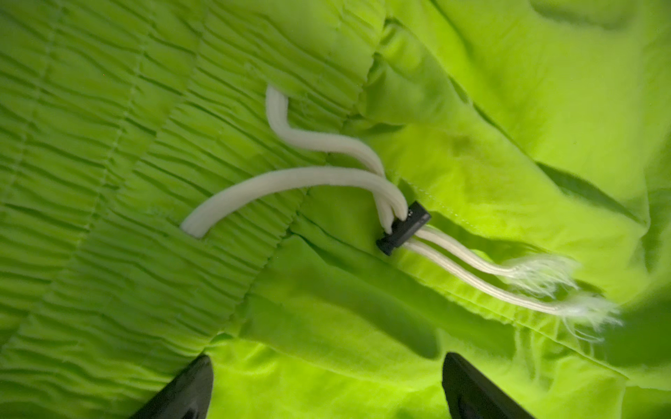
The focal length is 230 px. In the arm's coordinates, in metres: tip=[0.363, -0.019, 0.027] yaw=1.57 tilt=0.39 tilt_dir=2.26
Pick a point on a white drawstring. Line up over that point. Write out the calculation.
White drawstring: at (290, 177)
Going straight down, the gripper lands at: (321, 352)
Offset right in the image ≈ -0.011 m
Offset up in the image ≈ 0.068 m
Image right, in the arm's axes = (cos(yaw), sin(yaw)) = (cos(1.57), sin(1.57)) = (0.001, 1.000)
Image up, in the arm's axes = (-sin(yaw), cos(yaw)) = (-1.000, 0.001)
Move = offset right * image right + offset up * image up = -0.011 * (0.001, 1.000) + 0.068 * (-1.000, 0.001) = (-0.068, -0.011) m
Target = tip + move = (0.363, -0.019) + (-0.068, -0.011) = (0.295, -0.030) m
Distance to move = sqrt((-0.068)^2 + (-0.011)^2) = 0.069 m
Lined up already (within 0.02 m)? 0.069 >= 0.02, so no
